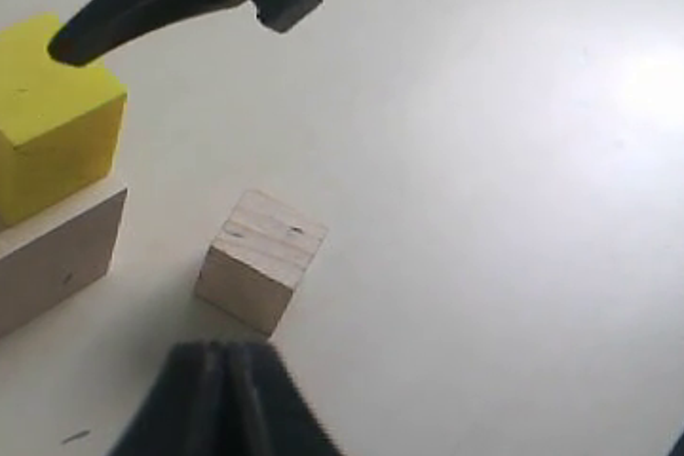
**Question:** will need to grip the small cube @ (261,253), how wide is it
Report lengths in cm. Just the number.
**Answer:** 4.6

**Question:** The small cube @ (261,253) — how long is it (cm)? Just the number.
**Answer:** 6.5

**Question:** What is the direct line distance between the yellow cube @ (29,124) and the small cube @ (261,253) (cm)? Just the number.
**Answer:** 15.0

